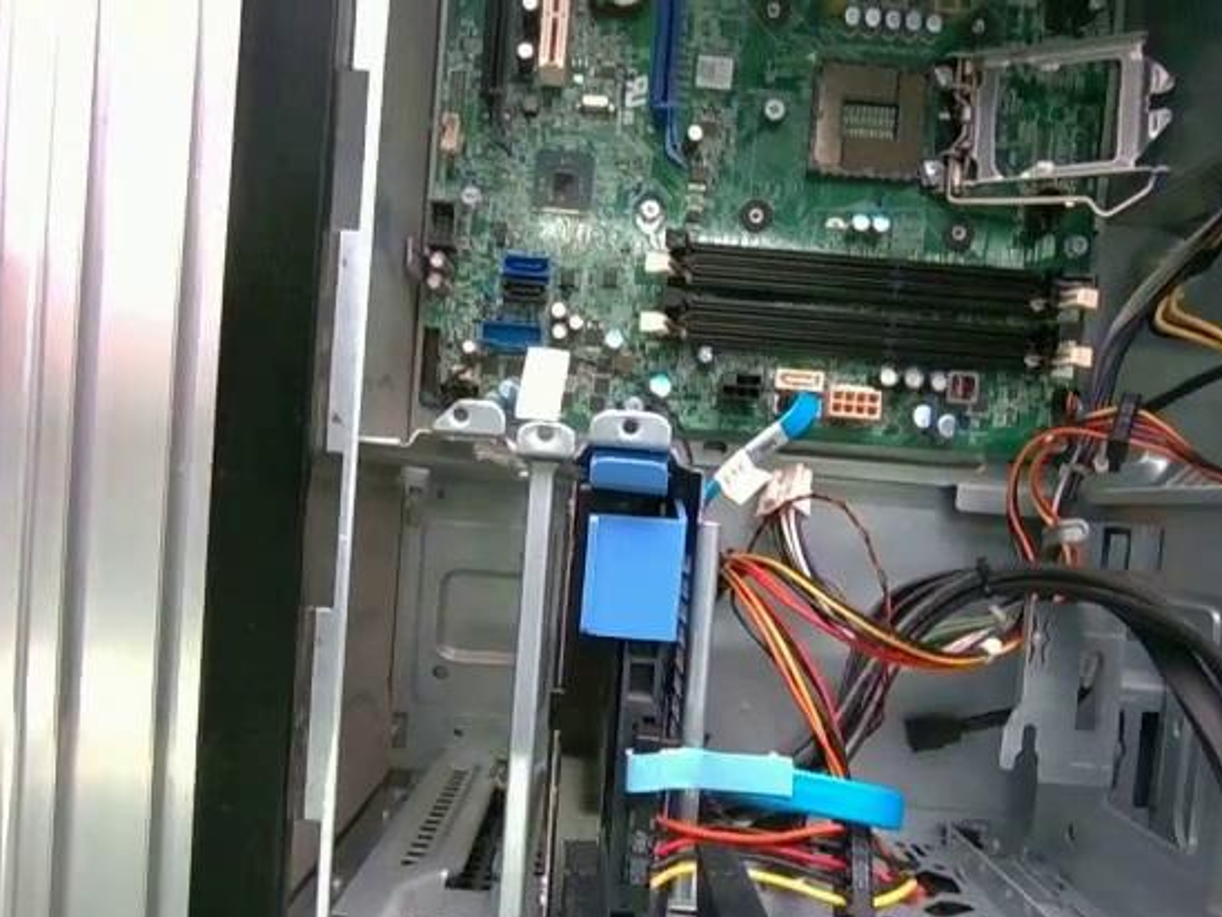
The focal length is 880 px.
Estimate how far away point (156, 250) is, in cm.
34.2
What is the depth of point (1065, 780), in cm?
28.9
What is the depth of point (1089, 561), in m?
0.33
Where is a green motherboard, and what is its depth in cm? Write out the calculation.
Pixel: (762, 134)
Endpoints: (432, 183), (1093, 234)
Size in pixels = √((1093 − 432)² + (234 − 183)²) = 663 px
Physical size ≈ 24.4 cm
Depth = focal length × physical size / size in pixels = 880 × 24.4 / 663 = 32.4 cm
